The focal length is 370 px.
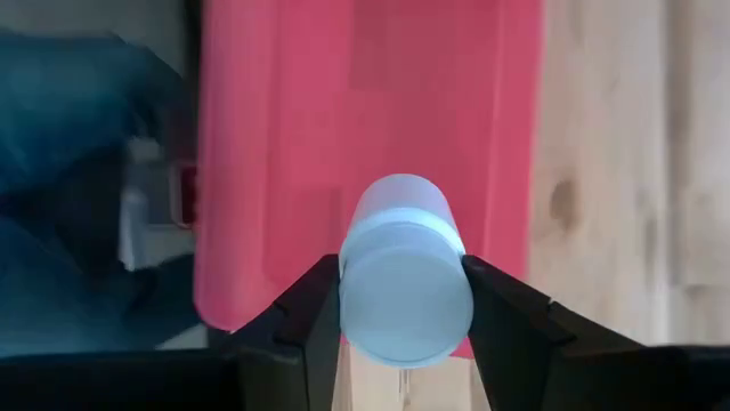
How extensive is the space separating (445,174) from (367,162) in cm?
5.6

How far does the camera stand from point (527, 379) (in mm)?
68

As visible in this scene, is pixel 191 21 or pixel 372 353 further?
pixel 191 21

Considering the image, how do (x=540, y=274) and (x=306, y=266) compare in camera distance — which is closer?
(x=540, y=274)

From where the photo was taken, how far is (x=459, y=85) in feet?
0.844

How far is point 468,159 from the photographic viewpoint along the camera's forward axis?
0.258 m

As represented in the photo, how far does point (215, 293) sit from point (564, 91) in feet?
0.852

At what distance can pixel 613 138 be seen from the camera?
24.4 centimetres

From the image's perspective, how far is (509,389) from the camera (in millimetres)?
75

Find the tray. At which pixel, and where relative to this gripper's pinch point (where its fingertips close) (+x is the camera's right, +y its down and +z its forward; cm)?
(343, 127), offset (-2.9, -7.6, 16.1)

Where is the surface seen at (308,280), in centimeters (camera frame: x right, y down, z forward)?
(-1.4, 1.7, 8.7)

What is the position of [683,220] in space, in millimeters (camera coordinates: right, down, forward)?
(206, 9, 240)

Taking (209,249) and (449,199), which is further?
(449,199)

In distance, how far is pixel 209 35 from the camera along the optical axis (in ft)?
0.813

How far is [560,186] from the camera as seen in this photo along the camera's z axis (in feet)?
0.821

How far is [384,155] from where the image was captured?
0.267 meters

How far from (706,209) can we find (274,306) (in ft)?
0.951

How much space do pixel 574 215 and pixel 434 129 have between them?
0.367 feet
